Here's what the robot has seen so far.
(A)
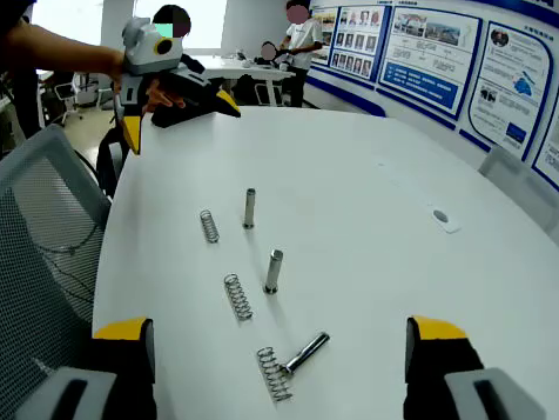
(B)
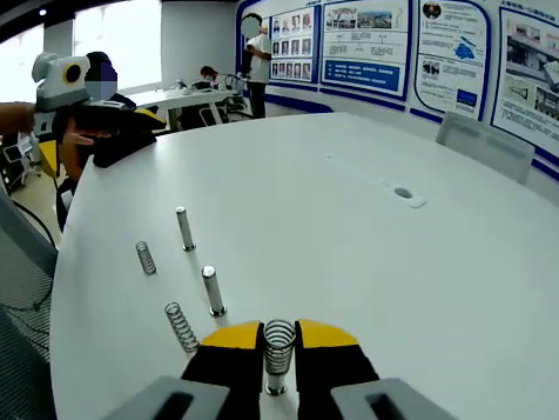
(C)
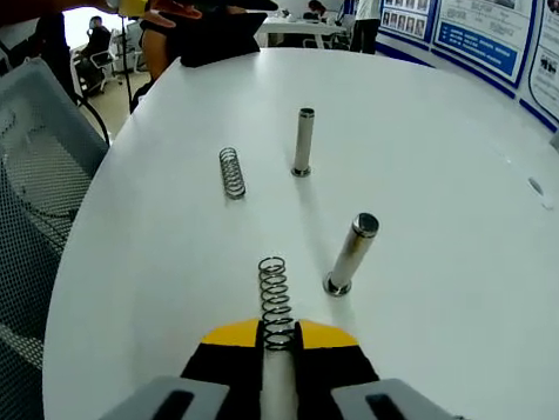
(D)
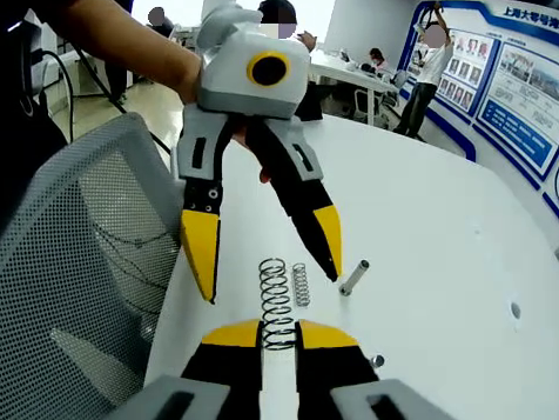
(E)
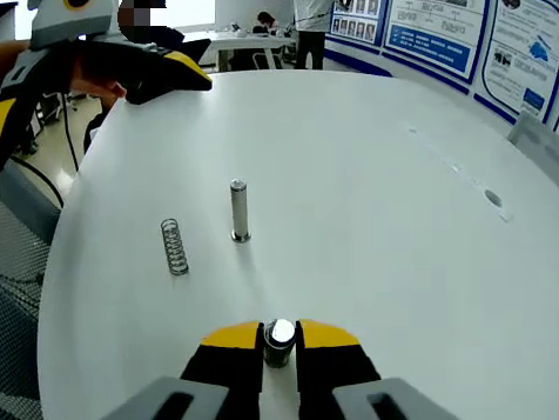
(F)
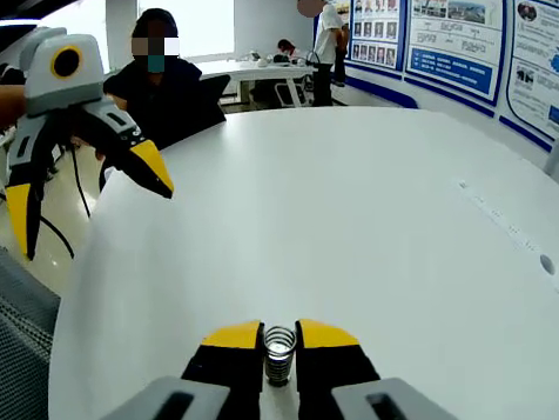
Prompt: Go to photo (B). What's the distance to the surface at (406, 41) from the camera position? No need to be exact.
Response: Approx. 1634 millimeters.

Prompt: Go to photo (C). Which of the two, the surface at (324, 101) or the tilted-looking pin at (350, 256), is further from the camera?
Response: The surface at (324, 101).

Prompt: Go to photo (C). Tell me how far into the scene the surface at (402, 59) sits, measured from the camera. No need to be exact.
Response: Approx. 2520 millimeters.

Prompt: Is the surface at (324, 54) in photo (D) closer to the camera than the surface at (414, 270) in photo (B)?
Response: Nope.

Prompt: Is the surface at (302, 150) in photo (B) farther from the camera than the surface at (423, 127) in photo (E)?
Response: Yep.

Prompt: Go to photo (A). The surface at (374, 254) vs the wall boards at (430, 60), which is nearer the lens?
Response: The surface at (374, 254).

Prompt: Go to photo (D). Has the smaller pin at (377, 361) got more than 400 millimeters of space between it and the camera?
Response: Nope.

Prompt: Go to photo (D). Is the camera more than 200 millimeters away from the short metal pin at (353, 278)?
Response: Yep.

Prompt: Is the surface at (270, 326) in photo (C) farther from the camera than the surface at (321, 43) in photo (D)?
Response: Nope.

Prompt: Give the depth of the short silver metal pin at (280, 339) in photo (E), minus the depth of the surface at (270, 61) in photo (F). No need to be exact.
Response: -2082 millimeters.

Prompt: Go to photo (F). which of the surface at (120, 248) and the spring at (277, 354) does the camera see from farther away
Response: The surface at (120, 248).

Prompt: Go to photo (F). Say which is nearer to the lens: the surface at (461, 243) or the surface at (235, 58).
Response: The surface at (461, 243).

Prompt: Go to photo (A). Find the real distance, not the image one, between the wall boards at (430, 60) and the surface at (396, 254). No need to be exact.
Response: Approx. 2516 millimeters.

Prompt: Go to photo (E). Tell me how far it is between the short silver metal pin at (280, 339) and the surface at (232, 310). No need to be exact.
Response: Approx. 65 millimeters.

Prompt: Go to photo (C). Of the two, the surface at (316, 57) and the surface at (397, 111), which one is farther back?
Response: The surface at (316, 57).

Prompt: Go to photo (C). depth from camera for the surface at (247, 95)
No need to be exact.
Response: Approx. 338 millimeters.

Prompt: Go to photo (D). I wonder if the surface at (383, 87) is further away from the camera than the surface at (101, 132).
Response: Yep.

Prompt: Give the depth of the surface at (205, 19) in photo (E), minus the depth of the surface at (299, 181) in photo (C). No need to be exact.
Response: 3065 millimeters.

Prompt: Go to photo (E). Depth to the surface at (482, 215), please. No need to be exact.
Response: Approx. 259 millimeters.

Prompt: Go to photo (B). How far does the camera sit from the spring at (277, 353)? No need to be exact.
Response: Approx. 104 millimeters.

